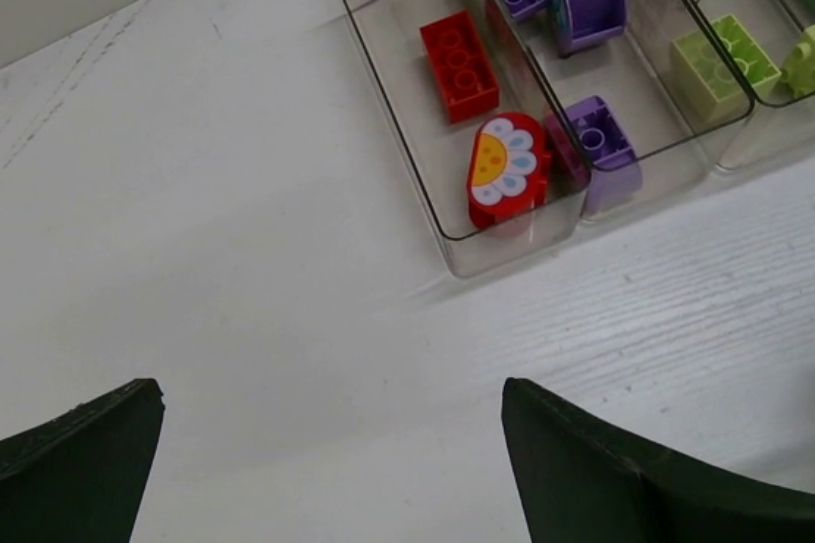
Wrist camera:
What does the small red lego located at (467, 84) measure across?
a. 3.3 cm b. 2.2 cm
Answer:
a.
